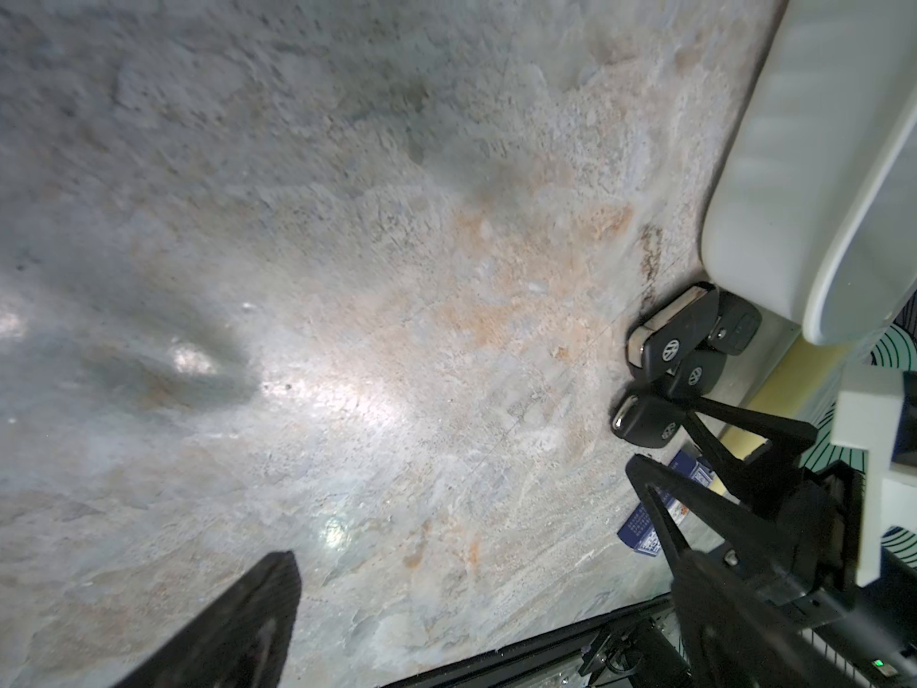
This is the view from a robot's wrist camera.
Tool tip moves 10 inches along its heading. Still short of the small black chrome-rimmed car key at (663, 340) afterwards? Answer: No.
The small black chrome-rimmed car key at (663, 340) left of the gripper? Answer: No.
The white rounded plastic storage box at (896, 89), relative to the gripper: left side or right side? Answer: I'd say right.
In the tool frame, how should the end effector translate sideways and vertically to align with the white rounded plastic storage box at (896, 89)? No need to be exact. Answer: You'd move 14 centimeters to the right and 10 centimeters up.
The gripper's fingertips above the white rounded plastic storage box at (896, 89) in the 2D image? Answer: No.
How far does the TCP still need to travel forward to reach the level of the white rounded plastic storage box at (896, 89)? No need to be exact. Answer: 9 centimeters or so.
